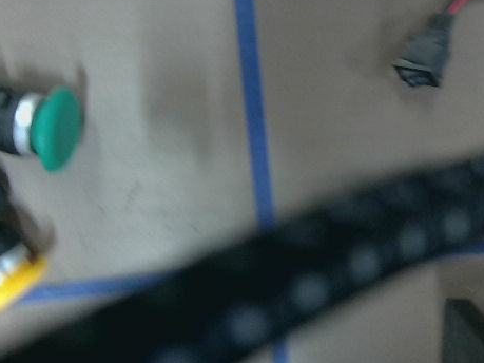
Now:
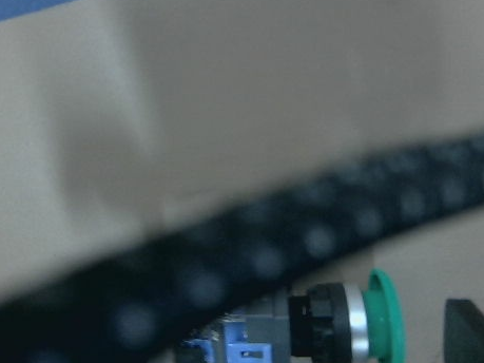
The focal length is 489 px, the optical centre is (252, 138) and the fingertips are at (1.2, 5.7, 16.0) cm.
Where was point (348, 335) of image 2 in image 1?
[10, 125]
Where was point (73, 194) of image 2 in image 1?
out of view
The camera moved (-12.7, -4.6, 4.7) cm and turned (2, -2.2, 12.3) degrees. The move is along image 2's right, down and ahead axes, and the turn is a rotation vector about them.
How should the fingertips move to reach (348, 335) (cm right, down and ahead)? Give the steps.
Same point in image 1: (10, 125)
Lens distortion: small
Corrected for the turn = (10, 125) rotated by (-2, 2.2, -12.3) degrees = (37, 191)
Shift in x = 37 − 348 = -311 px
Pixels from centre = 37 − 252 = -215 px
Depth = (focal length × move right − pixels from centre × move ahead) ÷ shift = (489 × (-12.7) − (-215) × 4.7) ÷ (-311) = (-6210.3 − (-1010.5)) ÷ (-311) = -5199.8 ÷ (-311) = 16.7 cm
Right of the camera = (x − centre x) × depth ÷ focal length = (348 − 252) × 16.7 ÷ 489 = 3.3 cm
Down from the camera = (y − centre y) × depth ÷ focal length = (335 − 138) × 16.7 ÷ 489 = 6.7 cm
From the fingertips = (right, down, depth) − fingertips = (3.3, 6.7, 16.7) − (1.2, 5.7, 16.0) = (2.1, 1.0, 0.7) cm
Would closing now pinch that exact spot? maybe
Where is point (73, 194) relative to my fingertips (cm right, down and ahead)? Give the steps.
Same point in image 1: out of view, so can't triangulate
Estimated depth ≈ 19.0 cm
Right of the camera = (x − centre x) × depth ÷ focal length = (73 − 252) × 19.0 ÷ 489 = -7.0 cm
Down from the camera = (y − centre y) × depth ÷ focal length = (194 − 138) × 19.0 ÷ 489 = 2.2 cm
From the fingertips = (right, down, depth) − fingertips = (-7.0, 2.2, 19.0) − (1.2, 5.7, 16.0) = (-8.2, -3.5, 3.0) cm
Would closing now pinch that exact spot? no
